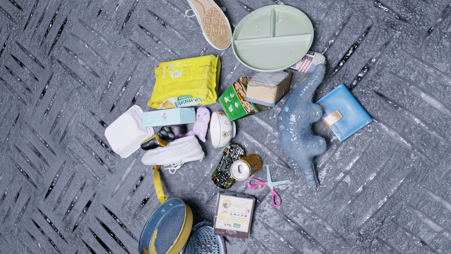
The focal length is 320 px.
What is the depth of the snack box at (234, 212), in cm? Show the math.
Edge pixels: (237, 192), (230, 236)
Physical size parallel to the image plane ~ 13.7 cm
Apparent size = sqrt((237 - 230)**2 + (236 - 192)**2) = 45 px
Distance = focal length * physical size / apparent size = 320 * 13.7 / 45 = 97.4 cm
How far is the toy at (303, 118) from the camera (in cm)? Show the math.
Edge pixels: (315, 68), (317, 187)
Physical size parallel to the image plane ~ 33.3 cm
Apparent size = sqrt((317 - 315)**2 + (187 - 68)**2) = 119 px
Distance = focal length * physical size / apparent size = 320 * 33.3 / 119 = 89.5 cm
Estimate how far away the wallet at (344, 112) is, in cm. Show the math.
Edge pixels: (327, 93), (356, 132)
Physical size parallel to the image plane ~ 13.3 cm
Apparent size = sqrt((356 - 327)**2 + (132 - 93)**2) = 49 px
Distance = focal length * physical size / apparent size = 320 * 13.3 / 49 = 86.9 cm
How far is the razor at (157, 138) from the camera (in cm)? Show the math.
Edge pixels: (142, 149), (170, 129)
Physical size parallel to the image plane ~ 11.4 cm
Apparent size = sqrt((170 - 142)**2 + (149 - 129)**2) = 34 px
Distance = focal length * physical size / apparent size = 320 * 11.4 / 34 = 107.3 cm
